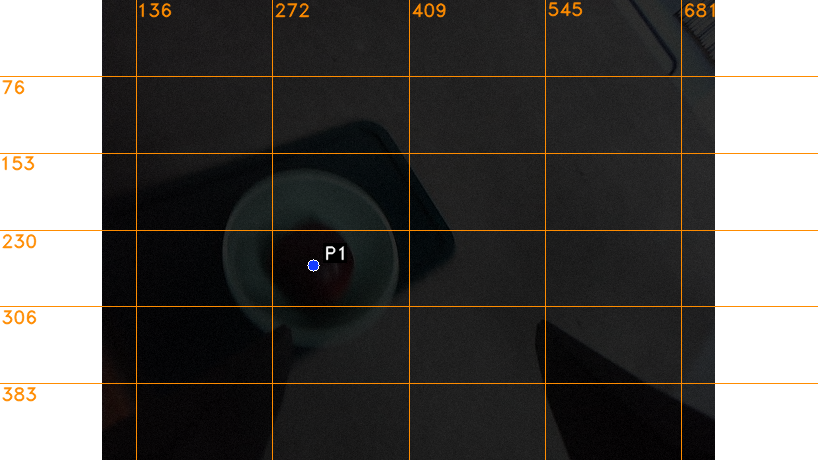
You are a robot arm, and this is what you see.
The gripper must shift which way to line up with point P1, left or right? That's left.
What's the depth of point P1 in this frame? About 30.0 cm.
